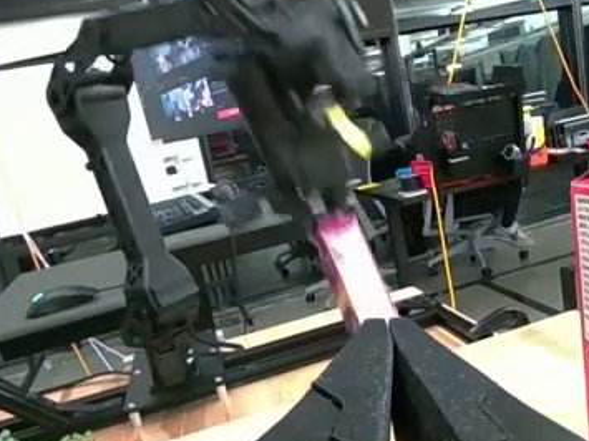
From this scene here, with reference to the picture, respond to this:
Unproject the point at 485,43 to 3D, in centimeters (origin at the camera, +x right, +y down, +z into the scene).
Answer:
(147.7, -136.3, 411.3)

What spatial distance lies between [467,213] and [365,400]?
9.379ft

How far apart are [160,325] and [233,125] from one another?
638 millimetres

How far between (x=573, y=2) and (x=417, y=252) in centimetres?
269.8

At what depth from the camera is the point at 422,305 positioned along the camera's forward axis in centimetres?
78.7

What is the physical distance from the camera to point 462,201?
9.074 ft

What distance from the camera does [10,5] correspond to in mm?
3280

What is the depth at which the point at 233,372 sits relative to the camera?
720 mm

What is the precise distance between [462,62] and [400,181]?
1.699m

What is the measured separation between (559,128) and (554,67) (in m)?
1.508

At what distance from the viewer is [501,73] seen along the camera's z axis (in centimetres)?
262.9

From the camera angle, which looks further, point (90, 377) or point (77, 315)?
point (77, 315)

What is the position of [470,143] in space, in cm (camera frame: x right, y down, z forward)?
(85.3, -37.2, 256.6)

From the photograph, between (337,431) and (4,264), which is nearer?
(337,431)

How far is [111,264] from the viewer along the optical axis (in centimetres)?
132.0

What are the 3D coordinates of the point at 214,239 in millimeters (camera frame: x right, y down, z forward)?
(-153, 38, 1072)

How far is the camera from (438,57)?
159.95 inches

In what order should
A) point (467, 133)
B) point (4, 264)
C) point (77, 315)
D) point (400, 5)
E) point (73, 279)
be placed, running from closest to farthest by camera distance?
point (77, 315) → point (73, 279) → point (467, 133) → point (4, 264) → point (400, 5)

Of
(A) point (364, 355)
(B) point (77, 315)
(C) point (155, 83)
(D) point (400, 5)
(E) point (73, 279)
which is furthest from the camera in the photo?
(D) point (400, 5)

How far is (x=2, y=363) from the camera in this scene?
98.9 cm

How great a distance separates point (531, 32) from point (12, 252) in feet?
13.027

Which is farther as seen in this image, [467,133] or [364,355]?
[467,133]

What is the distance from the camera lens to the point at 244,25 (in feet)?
1.602
